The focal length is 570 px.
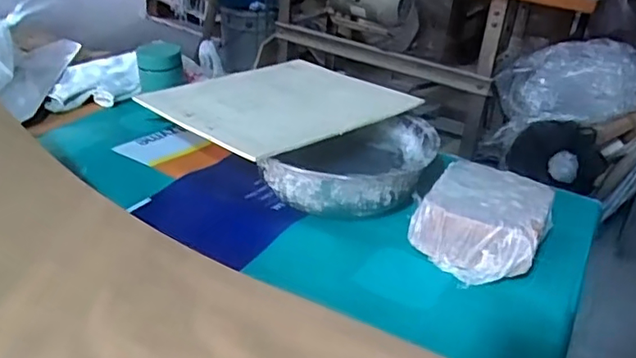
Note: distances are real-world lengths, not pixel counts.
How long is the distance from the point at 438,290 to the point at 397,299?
4.6cm

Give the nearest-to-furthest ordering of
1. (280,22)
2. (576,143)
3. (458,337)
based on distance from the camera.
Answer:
1. (458,337)
2. (576,143)
3. (280,22)

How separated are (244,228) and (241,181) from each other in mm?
82

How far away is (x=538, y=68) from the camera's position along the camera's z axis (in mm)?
2033

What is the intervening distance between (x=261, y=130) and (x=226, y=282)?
19.4 cm

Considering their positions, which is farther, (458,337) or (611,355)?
(611,355)

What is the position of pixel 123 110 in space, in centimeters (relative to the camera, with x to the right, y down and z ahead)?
(-29.0, -10.2, 85.0)

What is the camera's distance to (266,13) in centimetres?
274.1

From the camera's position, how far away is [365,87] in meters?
0.77

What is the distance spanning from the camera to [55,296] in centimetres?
45.9

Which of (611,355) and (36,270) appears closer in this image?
(36,270)

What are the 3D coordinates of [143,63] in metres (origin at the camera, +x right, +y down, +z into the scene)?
(-0.250, -0.165, 0.817)

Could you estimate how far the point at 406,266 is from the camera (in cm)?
56.8

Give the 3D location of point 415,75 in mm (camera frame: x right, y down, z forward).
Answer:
(360, -379, 2102)

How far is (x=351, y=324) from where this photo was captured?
1.520ft

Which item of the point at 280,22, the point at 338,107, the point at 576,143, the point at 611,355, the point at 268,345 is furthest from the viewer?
the point at 280,22

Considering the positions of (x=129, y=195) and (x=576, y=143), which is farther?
(x=576, y=143)

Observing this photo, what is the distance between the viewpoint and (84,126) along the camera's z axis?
80.3 cm

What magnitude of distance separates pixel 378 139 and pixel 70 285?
1.303ft

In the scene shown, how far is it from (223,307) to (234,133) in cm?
21.1

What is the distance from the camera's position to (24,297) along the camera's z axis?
1.483ft

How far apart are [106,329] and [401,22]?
5.701 ft

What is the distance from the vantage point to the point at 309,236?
0.59 m
